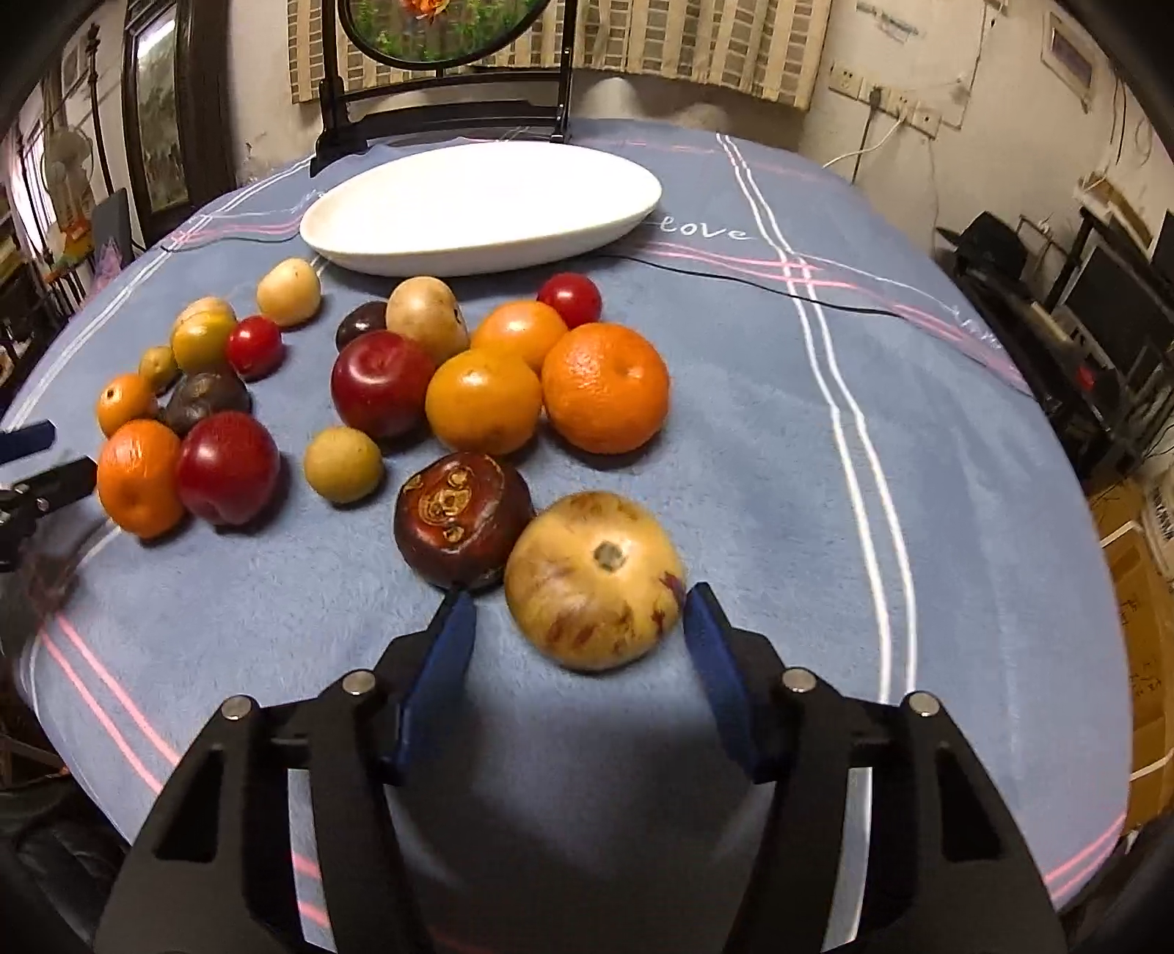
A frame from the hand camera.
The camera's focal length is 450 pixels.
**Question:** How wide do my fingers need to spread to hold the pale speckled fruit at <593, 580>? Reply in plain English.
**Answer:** Probably around 4.3 centimetres.

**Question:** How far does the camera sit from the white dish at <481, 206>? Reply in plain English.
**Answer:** Estimated at 29.5 centimetres.

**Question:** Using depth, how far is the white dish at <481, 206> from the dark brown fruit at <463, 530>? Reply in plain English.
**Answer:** 29.0 centimetres

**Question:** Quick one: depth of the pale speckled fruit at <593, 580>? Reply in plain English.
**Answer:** It's 9.9 centimetres away.

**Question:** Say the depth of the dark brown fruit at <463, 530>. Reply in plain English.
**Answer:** I'd say 11.5 centimetres.

